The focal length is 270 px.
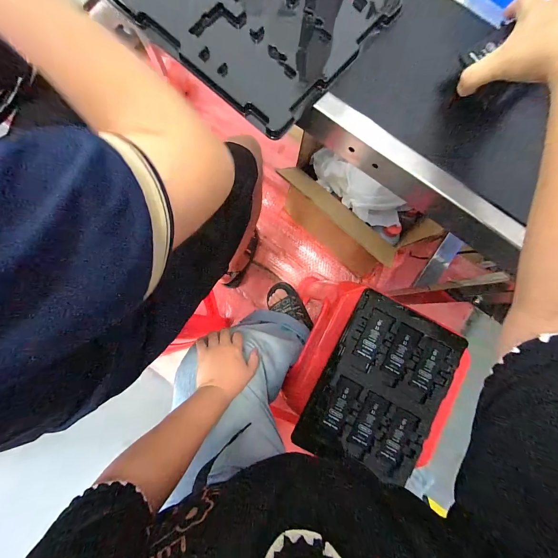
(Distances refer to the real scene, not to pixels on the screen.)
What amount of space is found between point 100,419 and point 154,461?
4.787 feet

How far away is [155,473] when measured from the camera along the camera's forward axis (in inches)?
12.37

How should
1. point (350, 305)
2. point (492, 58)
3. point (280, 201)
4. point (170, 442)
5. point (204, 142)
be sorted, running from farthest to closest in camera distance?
1. point (280, 201)
2. point (350, 305)
3. point (170, 442)
4. point (492, 58)
5. point (204, 142)

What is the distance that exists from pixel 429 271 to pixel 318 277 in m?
0.429

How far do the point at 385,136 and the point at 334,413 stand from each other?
47.2 cm

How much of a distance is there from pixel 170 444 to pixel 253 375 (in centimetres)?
19.5

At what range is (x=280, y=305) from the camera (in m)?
0.809

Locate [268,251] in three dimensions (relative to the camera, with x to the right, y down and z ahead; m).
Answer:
(-0.041, -0.105, 1.045)

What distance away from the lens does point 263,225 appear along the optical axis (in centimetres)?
105.7

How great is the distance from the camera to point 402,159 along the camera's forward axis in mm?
317

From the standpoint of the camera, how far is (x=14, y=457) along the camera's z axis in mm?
1173

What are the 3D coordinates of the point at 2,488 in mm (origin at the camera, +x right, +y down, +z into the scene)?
(-1170, 886, 1151)

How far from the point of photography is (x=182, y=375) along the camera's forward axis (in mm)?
488

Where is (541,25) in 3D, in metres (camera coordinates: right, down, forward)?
(0.235, -0.226, 0.244)

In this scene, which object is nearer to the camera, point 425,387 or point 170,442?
point 170,442

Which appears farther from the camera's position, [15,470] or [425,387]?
[15,470]

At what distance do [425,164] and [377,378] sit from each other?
1.309 ft

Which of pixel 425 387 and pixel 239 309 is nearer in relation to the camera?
pixel 425 387

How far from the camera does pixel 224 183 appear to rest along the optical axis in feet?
0.897

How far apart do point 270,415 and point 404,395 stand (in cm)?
26.6

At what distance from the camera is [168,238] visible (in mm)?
192

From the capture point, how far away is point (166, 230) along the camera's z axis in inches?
7.42

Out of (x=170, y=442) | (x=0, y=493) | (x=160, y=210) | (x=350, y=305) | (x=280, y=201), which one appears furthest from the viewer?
(x=0, y=493)
